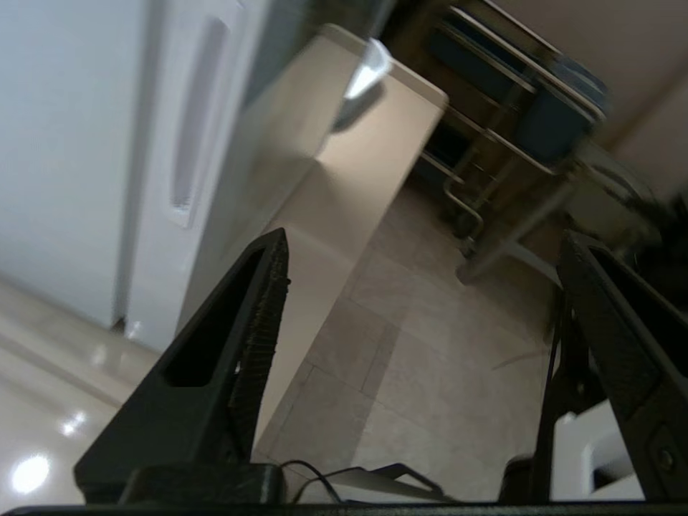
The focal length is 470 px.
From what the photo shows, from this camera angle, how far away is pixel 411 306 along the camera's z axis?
1.879 meters

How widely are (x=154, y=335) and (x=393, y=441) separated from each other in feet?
4.106

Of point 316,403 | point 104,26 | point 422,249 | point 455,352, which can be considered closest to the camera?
point 104,26

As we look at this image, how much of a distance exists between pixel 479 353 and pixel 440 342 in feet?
0.658

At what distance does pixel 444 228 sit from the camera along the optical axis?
2.288 metres

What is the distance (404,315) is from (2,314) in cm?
153.1

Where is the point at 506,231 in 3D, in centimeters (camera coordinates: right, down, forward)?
(70.6, -11.7, 196.1)

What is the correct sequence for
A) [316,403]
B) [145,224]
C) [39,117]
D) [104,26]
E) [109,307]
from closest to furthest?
[104,26]
[39,117]
[145,224]
[109,307]
[316,403]

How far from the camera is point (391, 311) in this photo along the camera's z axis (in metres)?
1.817

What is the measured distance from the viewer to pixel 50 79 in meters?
0.263

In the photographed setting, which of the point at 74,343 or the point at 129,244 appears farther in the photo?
the point at 74,343

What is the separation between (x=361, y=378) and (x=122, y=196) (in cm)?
136.6

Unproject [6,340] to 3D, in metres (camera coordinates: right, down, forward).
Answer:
(-0.256, 0.063, 0.375)

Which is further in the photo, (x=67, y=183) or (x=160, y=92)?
(x=67, y=183)

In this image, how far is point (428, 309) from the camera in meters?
1.910

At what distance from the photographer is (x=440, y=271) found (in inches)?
81.96

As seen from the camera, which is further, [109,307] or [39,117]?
[109,307]

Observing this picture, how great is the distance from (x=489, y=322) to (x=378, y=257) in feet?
1.935

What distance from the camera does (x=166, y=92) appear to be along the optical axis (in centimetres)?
24.5

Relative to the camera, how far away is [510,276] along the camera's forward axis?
230.6 cm

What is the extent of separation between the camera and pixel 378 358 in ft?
5.424

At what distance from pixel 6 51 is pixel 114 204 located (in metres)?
0.094

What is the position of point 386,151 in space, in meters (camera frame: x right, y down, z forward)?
(0.076, -0.185, 0.809)
